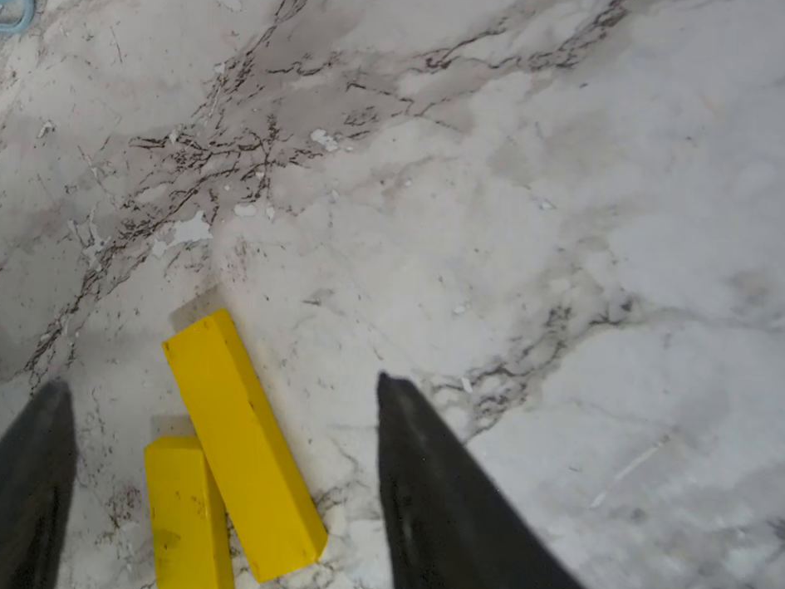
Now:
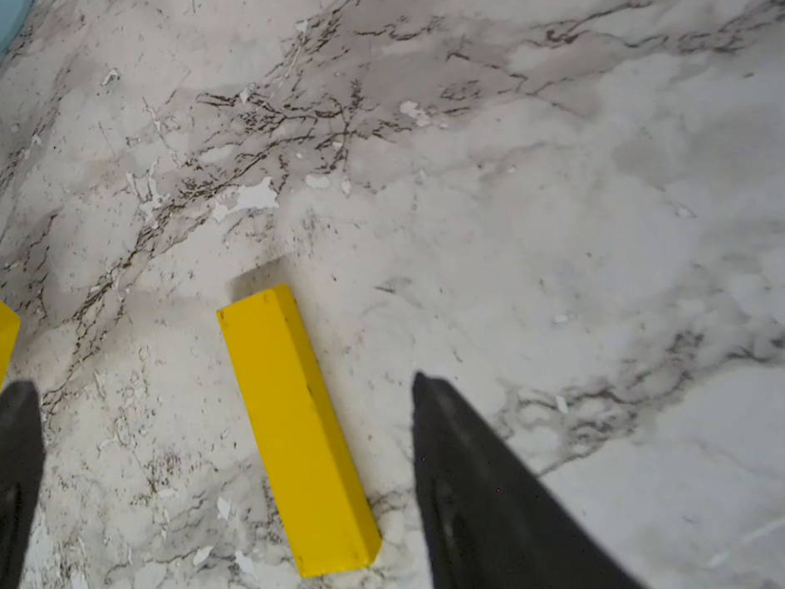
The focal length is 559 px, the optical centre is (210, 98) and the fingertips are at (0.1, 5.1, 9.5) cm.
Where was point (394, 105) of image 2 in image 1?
[306, 134]
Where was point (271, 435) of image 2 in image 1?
[221, 453]
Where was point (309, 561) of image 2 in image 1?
[265, 566]
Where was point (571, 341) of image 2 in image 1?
[469, 328]
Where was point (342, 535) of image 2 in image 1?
[292, 536]
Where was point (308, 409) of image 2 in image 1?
[252, 423]
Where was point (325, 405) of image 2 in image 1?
[267, 417]
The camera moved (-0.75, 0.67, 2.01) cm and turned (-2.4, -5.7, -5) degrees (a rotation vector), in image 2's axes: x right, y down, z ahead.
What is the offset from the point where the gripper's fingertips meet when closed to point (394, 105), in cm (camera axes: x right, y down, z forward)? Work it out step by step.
In image 1: (306, 134)
Lens distortion: small
With the camera's turn undone = (306, 134) rotated by (2.4, 5.7, 5) degrees = (362, 122)
Parallax in x = 362 - 394 = -32 px
Pixels from centre = 362 - 210 = 152 px
Depth = (focal length · move right - pixels from centre · move ahead) / parallax = (559 · (-0.75) - 152 · 2.01) / (-32) = (-419.25 - 305.52) / (-32) = -724.77 / (-32) = 22.6 cm
Right of the camera = (x - centre x) · depth / focal length = (394 - 210) · 22.6 / 559 = 7.4 cm
Down from the camera = (y - centre y) · depth / focal length = (105 - 98) · 22.6 / 559 = 0.3 cm
Offset = (right, down, depth) - fingertips = (7.4, 0.3, 22.6) - (0.1, 5.1, 9.5) = (7.3, -4.8, 13.1) cm
Between the fingers? no
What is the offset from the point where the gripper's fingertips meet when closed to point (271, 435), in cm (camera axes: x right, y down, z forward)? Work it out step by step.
In image 1: (221, 453)
Lens distortion: small, but non-square pixels can throw off triangulation
Estimated depth ≈ 21.4 cm
Right of the camera ≈ 2.3 cm
Down from the camera ≈ 12.1 cm
Offset = (right, down, depth) - fingertips = (2.3, 12.1, 21.4) - (0.1, 5.1, 9.5) = (2.2, 7.0, 11.9) cm
Between the fingers? no
